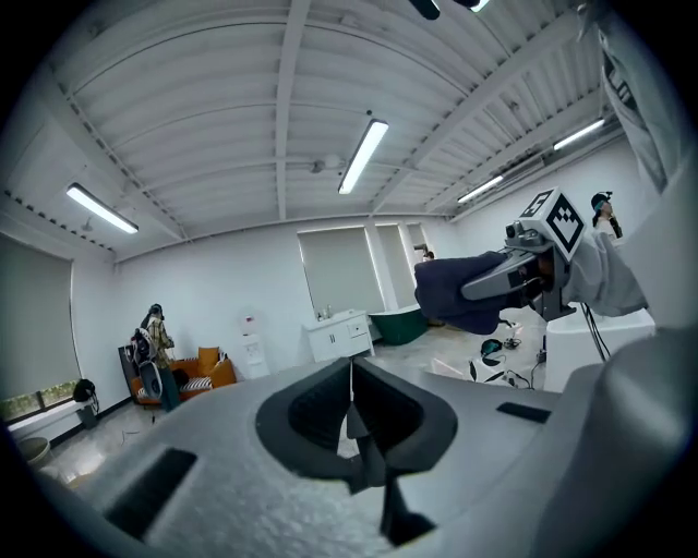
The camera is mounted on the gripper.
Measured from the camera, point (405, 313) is 276.0 centimetres away.
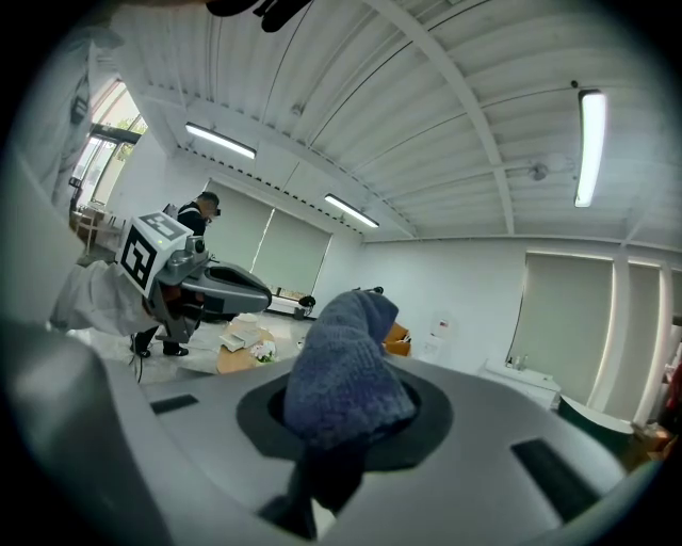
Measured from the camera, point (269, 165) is 245.6 centimetres away.
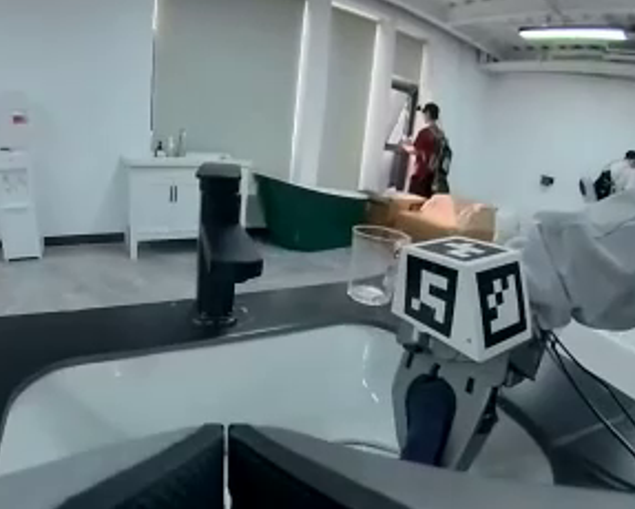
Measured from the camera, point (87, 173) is 225.9 centimetres away.
